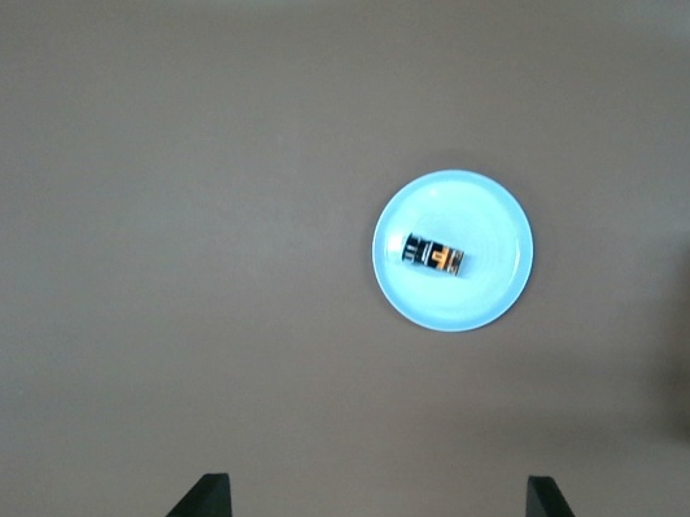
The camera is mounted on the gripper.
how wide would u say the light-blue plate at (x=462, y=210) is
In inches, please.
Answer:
7.3 in or so.
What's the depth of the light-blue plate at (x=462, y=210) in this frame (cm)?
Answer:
59.4 cm, roughly.
